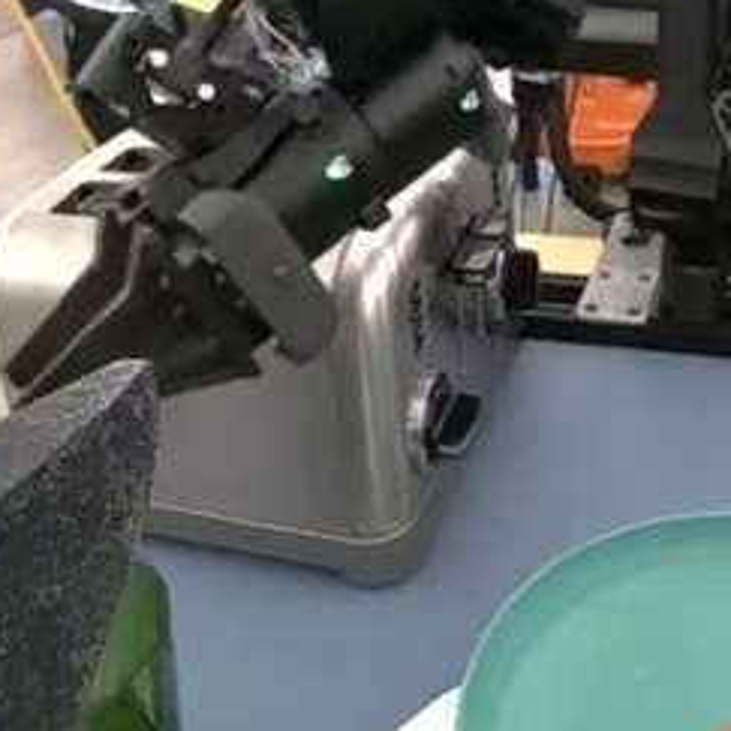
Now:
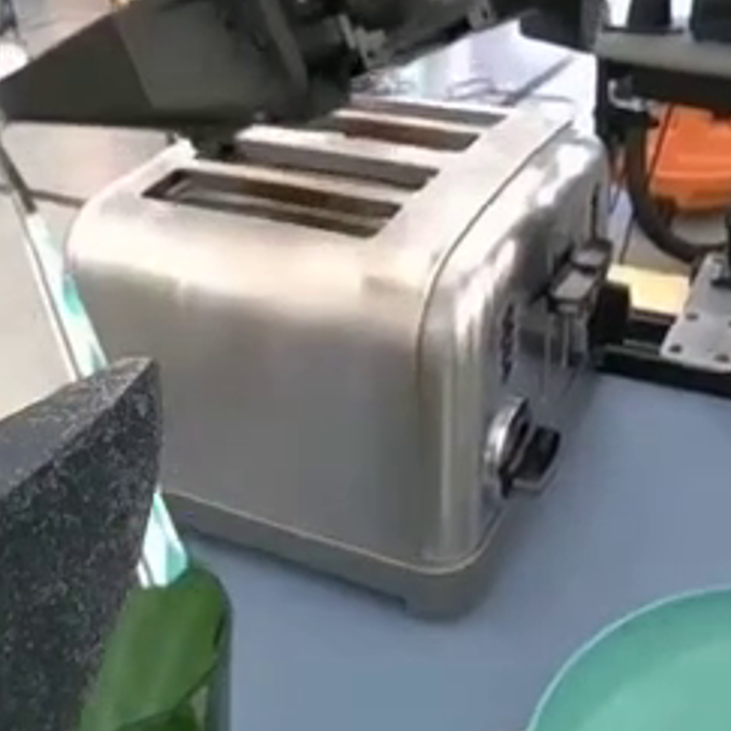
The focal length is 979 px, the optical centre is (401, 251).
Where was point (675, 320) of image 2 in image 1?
[588, 280]
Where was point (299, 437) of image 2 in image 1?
[227, 429]
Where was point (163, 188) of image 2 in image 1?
[72, 203]
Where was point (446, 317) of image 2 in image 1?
[354, 300]
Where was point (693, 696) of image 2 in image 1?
[621, 627]
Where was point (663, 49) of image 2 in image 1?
hidden
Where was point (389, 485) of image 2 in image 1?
[318, 465]
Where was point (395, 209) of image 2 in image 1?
hidden
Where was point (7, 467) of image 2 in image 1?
on the gripper
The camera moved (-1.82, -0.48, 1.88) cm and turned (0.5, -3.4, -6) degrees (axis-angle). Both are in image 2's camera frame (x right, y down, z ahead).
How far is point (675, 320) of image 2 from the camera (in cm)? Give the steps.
In image 1: (588, 280)
Lens distortion: small
With the camera's turn undone = (588, 280) rotated by (-0.5, 3.4, 6) degrees = (644, 312)
Parallax in x = 644 - 675 = -31 px
Pixels from centre = 644 - 401 = 243 px
Depth = (focal length · move right - pixels from centre · move ahead) / parallax = (979 · (-1.82) - 243 · 1.88) / (-31) = (-1781.78 - 456.84) / (-31) = -2238.62 / (-31) = 72.2 cm
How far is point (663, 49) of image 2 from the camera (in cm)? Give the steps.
In image 1: hidden, so can't triangulate
Depth ≈ 101.3 cm
